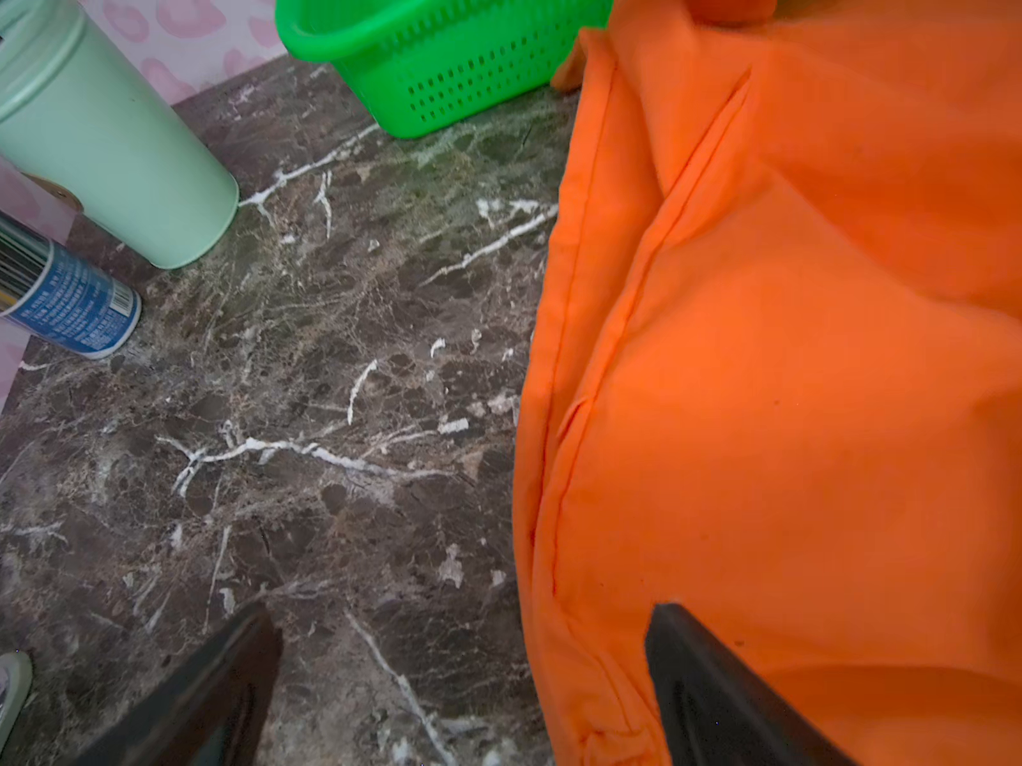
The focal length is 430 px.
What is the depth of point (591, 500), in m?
0.18
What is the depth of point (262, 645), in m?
0.09
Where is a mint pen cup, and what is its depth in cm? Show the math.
Location: (56, 102)
Edge pixels: (58, 184), (138, 72)
Apparent size = sqrt((138 - 58)**2 + (184 - 72)**2) = 138 px
Actual size ~ 9.3 cm
Distance from the camera = focal length * actual size / apparent size = 430 * 9.3 / 138 = 29.0 cm
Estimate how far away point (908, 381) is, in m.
0.16
